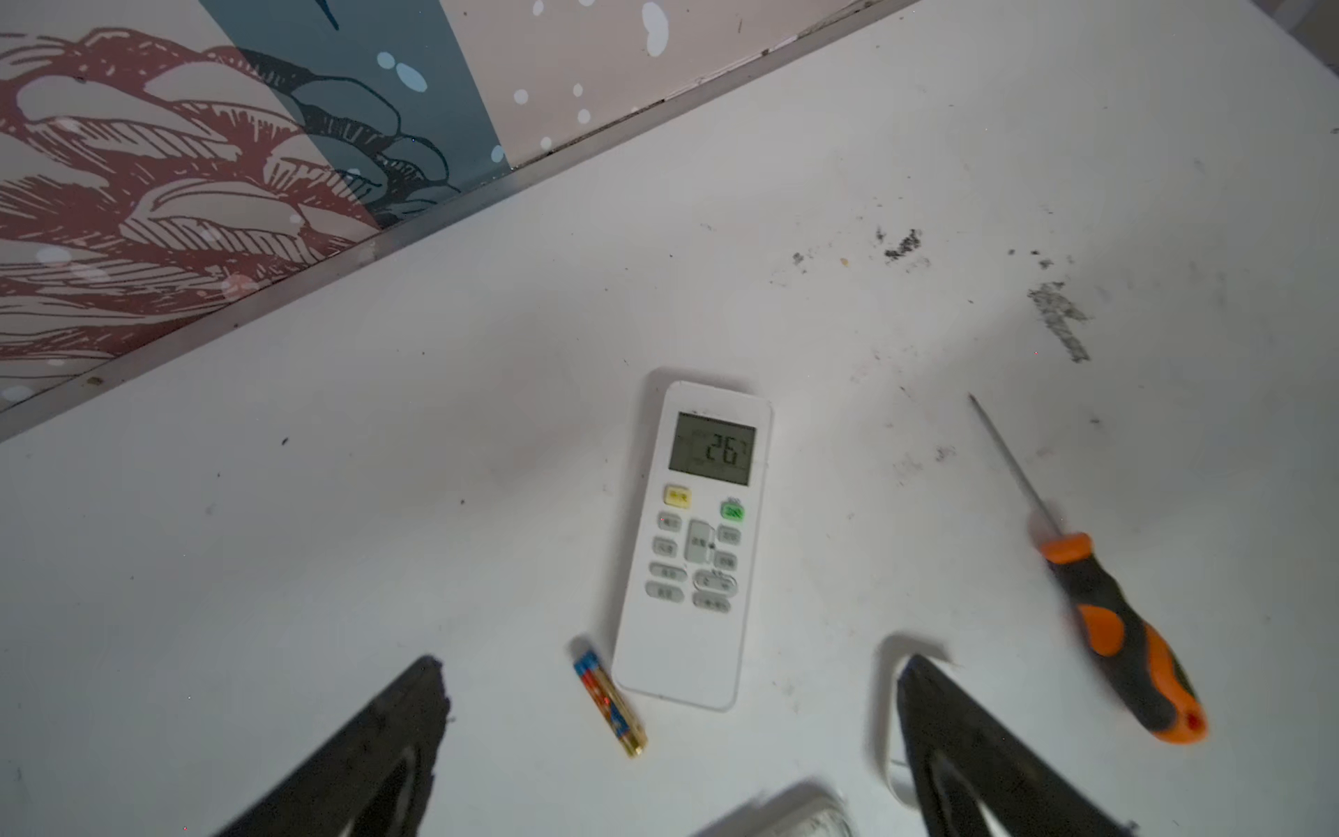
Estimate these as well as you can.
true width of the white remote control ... 53 millimetres.
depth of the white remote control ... 207 millimetres.
